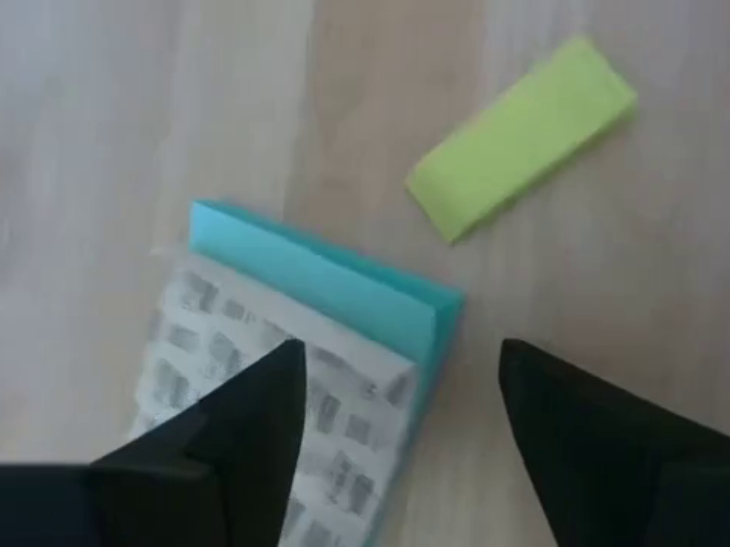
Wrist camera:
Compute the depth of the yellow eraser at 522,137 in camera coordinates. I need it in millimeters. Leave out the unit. 107
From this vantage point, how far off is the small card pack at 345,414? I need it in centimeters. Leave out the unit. 11.4
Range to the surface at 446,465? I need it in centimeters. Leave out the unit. 11.6
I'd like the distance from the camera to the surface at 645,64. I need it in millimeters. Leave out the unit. 104
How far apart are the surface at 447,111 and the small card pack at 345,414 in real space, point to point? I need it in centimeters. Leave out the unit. 7.6
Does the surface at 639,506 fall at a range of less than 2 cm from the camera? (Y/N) N
